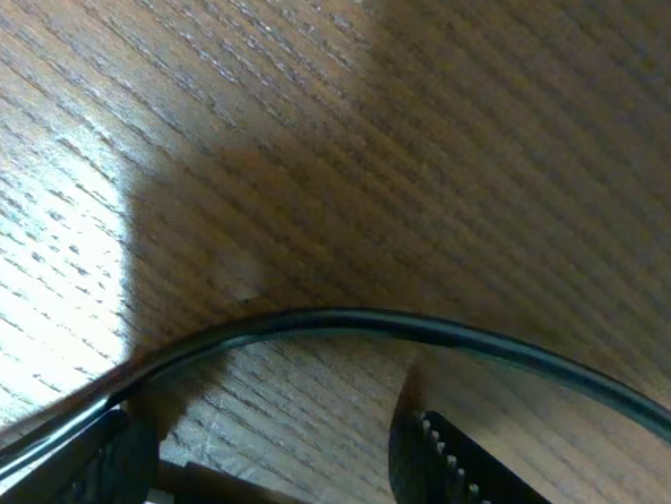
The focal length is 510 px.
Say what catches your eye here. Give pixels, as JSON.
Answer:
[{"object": "black cable", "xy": [398, 326]}]

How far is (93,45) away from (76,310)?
0.044m

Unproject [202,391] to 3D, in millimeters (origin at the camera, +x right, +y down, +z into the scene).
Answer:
(-24, 26, 92)

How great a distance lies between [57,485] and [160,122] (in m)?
0.053

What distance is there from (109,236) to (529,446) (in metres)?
0.088

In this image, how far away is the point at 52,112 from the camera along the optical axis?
75mm

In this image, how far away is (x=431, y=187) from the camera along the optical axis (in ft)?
0.279

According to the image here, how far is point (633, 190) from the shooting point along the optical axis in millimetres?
89

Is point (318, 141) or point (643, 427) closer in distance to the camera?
point (318, 141)

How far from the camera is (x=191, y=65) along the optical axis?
0.247 ft

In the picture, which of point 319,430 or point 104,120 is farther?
point 319,430

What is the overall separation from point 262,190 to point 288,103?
14mm

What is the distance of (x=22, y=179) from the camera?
7.7cm

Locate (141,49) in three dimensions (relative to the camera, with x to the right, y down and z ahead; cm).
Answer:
(-2.9, -3.0, 7.4)

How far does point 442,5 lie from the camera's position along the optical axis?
0.252ft

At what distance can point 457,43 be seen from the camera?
0.079 meters

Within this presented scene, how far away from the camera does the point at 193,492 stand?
0.098 m
